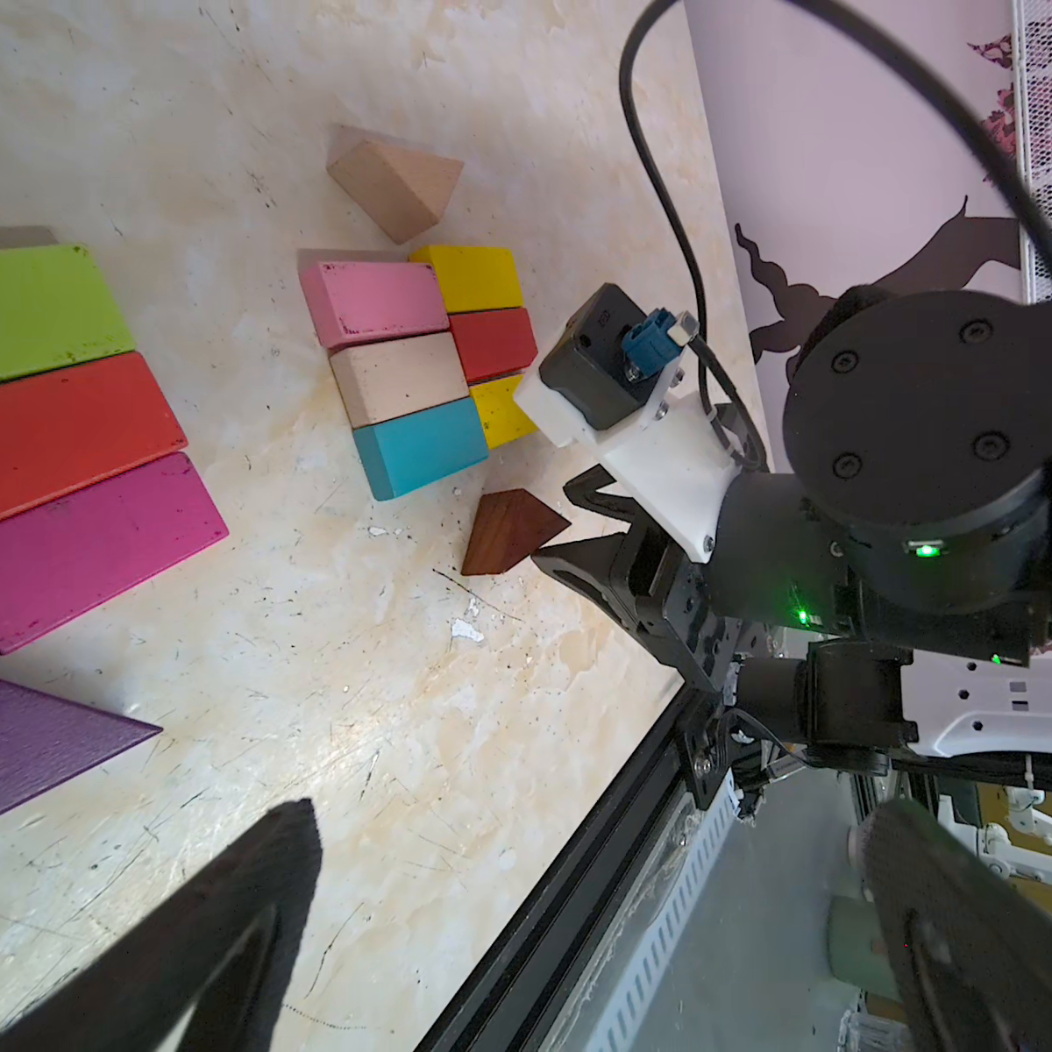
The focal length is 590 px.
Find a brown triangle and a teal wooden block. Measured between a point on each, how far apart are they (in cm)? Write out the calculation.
Brown triangle: at (519, 523), depth: about 29.2 cm
Teal wooden block: at (419, 447), depth: about 25.7 cm
Gap in the image plane: about 5.1 cm
Depth gap = 29.2 - 25.7 = 3.5 cm
Straight-line distance = sqrt(gap in the image plane^2 + depth gap^2) = sqrt(5.1^2 + 3.5^2) = 6.2 cm
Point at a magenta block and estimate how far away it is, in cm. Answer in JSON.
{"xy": [39, 567], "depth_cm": 15.3}
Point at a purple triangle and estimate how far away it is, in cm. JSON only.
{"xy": [4, 739], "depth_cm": 13.4}
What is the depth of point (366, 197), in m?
0.258
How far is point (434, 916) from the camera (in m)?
0.257
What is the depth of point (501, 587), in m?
0.311
